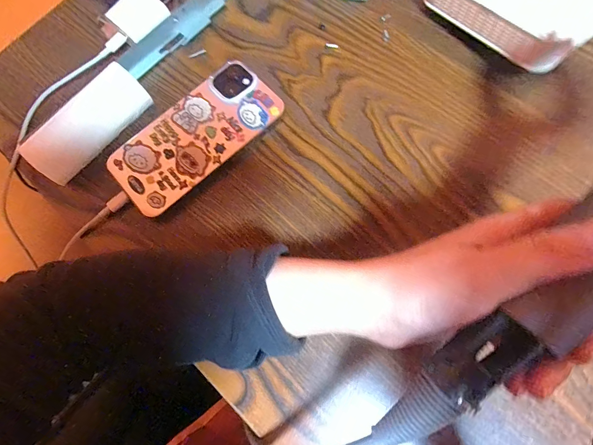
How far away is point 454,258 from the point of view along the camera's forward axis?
15.7cm

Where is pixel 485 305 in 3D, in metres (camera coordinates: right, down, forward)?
(0.080, 0.036, 0.150)

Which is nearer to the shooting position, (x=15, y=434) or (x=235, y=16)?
(x=15, y=434)

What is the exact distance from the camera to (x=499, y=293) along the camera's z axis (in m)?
0.147

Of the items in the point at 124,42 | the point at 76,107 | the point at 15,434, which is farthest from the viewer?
the point at 124,42

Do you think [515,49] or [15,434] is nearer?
[15,434]

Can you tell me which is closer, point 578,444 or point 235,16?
point 578,444

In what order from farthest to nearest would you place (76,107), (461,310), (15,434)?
(76,107), (15,434), (461,310)

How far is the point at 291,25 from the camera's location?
0.991 ft

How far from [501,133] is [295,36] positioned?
0.189 metres

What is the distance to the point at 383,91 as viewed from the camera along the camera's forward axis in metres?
0.284

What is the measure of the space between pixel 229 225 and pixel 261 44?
17.1 cm

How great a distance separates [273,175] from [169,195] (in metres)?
0.083

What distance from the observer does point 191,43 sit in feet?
0.973

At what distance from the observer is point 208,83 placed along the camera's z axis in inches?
10.85

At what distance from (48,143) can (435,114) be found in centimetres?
31.0

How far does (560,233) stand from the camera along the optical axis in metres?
0.140

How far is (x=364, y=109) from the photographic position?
280 millimetres

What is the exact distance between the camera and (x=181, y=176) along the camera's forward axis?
0.837 ft

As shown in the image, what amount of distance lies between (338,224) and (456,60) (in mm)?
175

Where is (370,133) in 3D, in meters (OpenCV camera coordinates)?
(0.058, -0.072, 0.275)

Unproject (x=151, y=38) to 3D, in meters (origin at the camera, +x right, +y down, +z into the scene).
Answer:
(-0.128, -0.161, 0.281)

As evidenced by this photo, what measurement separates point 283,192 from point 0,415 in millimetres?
235
